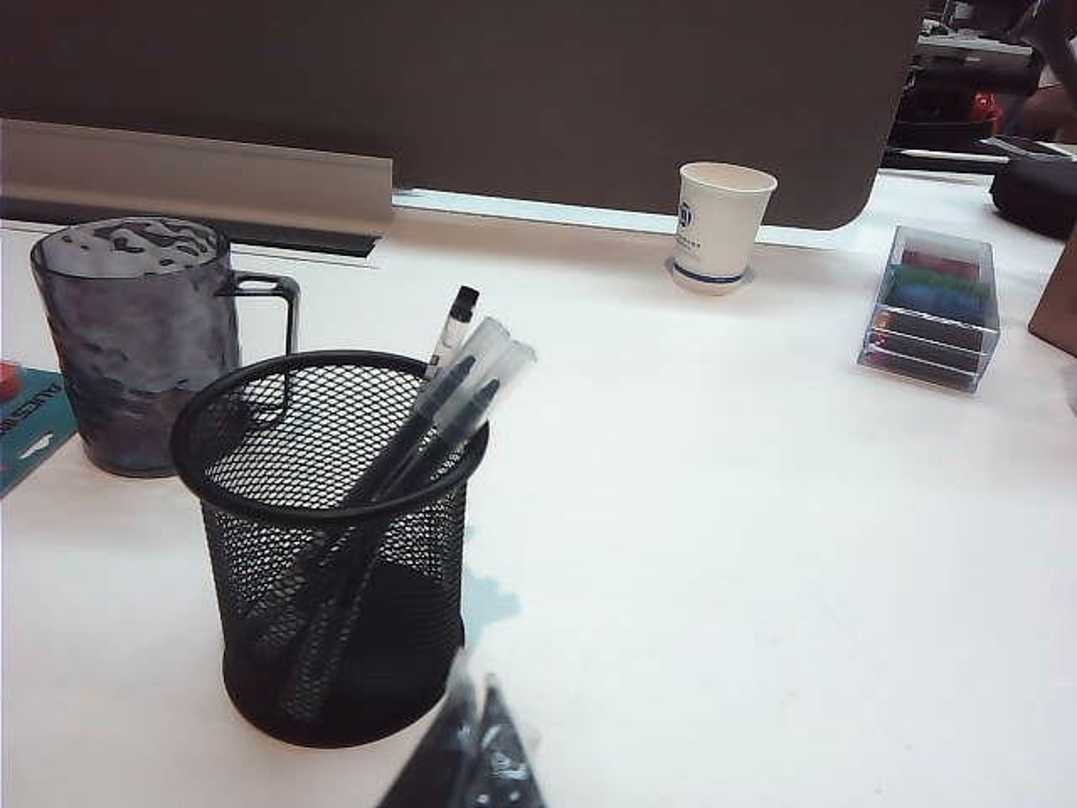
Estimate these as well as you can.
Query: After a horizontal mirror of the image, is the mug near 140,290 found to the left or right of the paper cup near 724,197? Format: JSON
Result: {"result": "right"}
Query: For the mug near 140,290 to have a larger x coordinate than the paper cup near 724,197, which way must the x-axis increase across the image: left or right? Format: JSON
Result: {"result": "left"}
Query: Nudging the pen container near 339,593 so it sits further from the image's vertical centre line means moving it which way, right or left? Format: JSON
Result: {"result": "left"}
